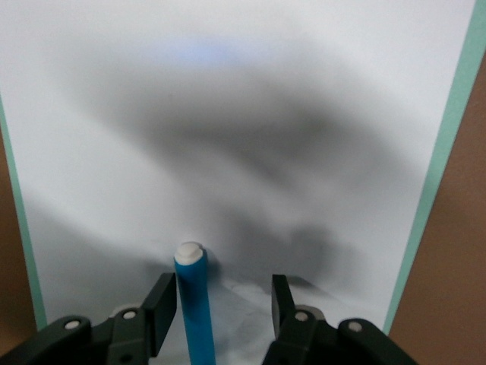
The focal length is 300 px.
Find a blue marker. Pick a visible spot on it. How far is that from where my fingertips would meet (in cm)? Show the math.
Where the fingertips would meet: at (225, 290), depth ≈ 16.4 cm
Blue marker: at (191, 258), depth ≈ 15.3 cm
Ahead = object depth - fingertip depth = 15.3 - 16.4 = -1.1 cm
Right of the fingertips ≈ -1.7 cm
Down from the fingertips ≈ -2.1 cm
Distance = sqrt(ahead^2 + right^2 + down^2) = sqrt((-1.1)^2 + (-1.7)^2 + (-2.1)^2) = 2.9 cm
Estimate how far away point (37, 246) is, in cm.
17.3
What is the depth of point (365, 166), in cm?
14.2
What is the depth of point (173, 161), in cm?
14.9
